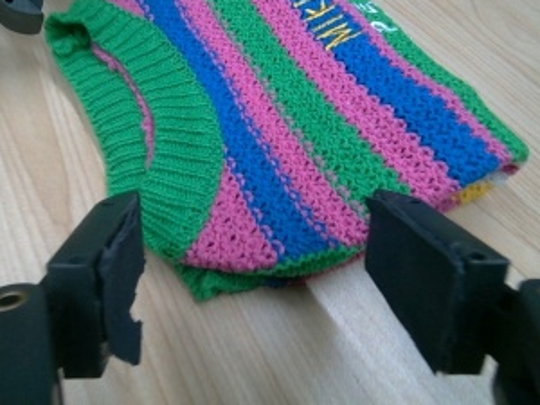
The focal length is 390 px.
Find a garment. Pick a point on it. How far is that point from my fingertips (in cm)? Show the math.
Where the fingertips would meet: at (253, 211), depth ~ 11.2 cm
Garment: at (272, 107), depth ~ 14.1 cm
Ahead = object depth - fingertip depth = 14.1 - 11.2 = 2.9 cm
Right of the fingertips ~ 0.9 cm
Down from the fingertips ~ -3.6 cm
Straight-line distance = sqrt(ahead**2 + right**2 + down**2) = sqrt(2.9**2 + 0.9**2 + (-3.6)**2) = 4.7 cm
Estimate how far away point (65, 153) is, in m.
0.14
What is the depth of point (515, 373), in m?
0.06
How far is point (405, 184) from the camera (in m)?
0.12
